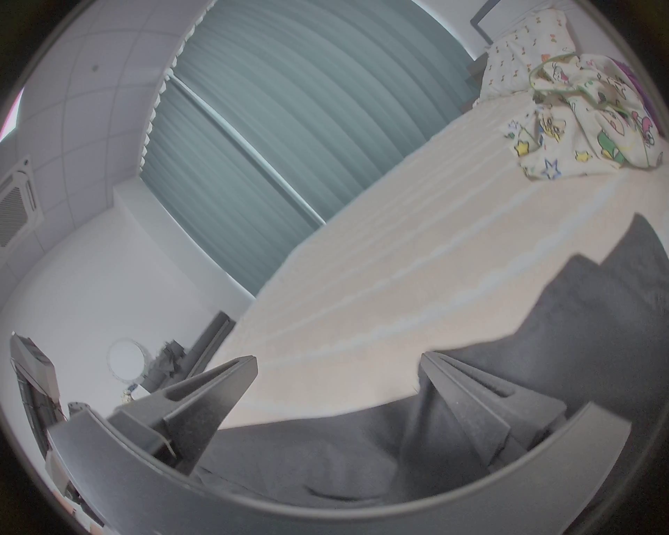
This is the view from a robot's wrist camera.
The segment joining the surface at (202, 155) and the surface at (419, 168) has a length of 2000 mm.
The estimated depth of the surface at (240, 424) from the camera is 208 mm.
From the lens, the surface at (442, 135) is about 679 mm away.
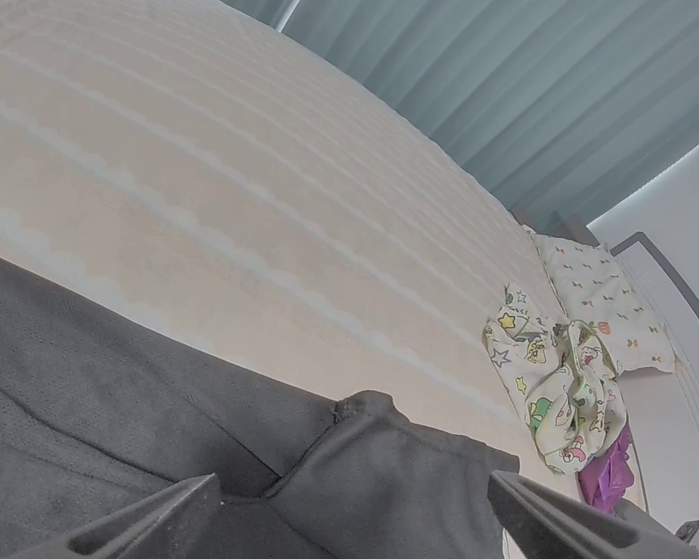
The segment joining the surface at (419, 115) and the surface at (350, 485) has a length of 1493 mm.
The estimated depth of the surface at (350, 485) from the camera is 127 mm.
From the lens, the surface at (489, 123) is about 1250 mm away.
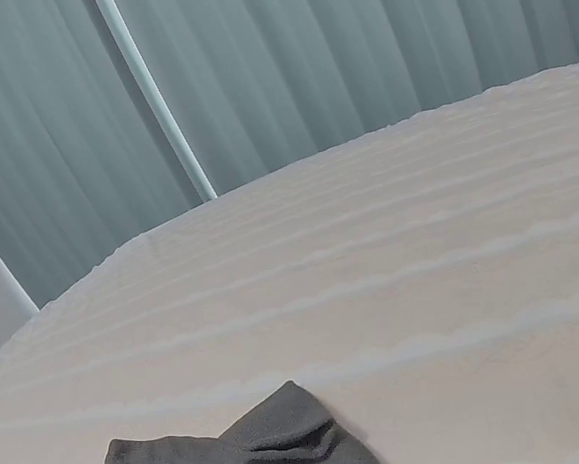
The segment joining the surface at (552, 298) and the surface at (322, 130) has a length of 1258 mm.
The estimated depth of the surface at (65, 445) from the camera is 240 mm.
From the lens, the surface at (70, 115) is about 1561 mm away.
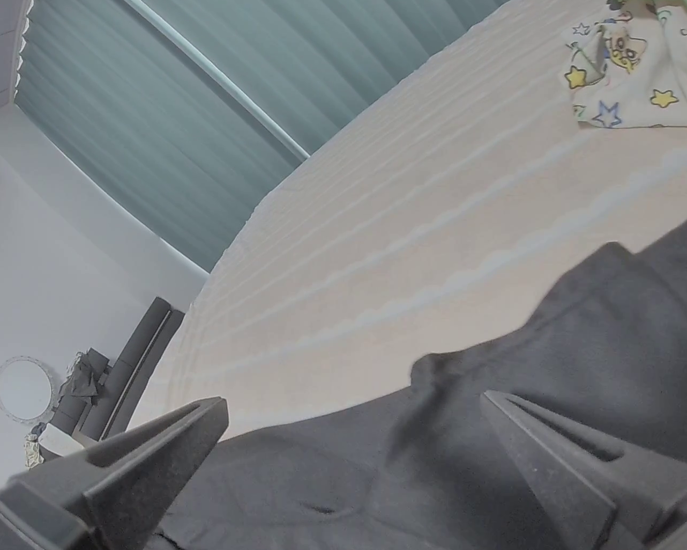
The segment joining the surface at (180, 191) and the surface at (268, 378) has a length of 2034 mm.
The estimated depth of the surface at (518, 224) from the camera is 177 mm.
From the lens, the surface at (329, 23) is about 1013 mm away.
